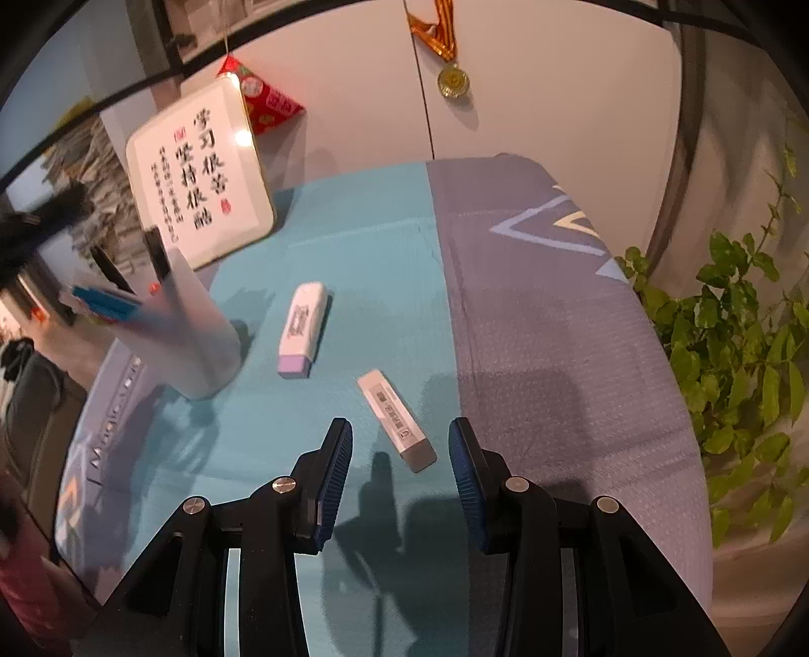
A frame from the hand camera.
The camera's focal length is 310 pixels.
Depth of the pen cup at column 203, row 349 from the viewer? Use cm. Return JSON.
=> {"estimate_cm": 18.0}
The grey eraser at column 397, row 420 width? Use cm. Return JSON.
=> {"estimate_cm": 1.7}
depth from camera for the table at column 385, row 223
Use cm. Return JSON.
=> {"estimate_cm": 29.9}
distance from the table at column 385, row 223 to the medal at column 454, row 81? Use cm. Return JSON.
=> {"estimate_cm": 35.4}
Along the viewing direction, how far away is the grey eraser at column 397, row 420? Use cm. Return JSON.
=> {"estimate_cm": 16.0}
